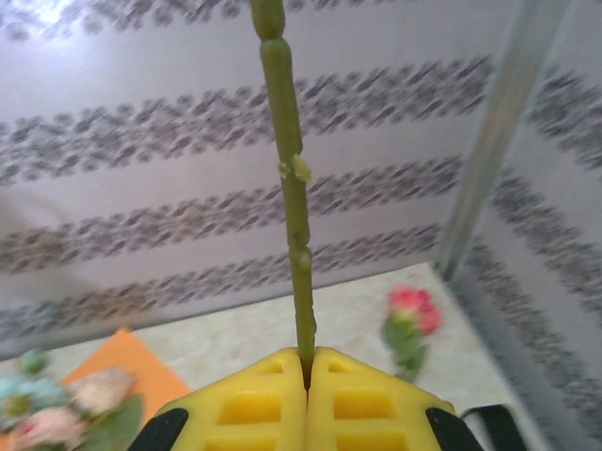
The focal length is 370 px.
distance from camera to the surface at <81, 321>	57.4cm
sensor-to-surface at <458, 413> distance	50.1cm
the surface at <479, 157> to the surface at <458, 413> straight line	35.6cm
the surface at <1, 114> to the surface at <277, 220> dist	32.1cm
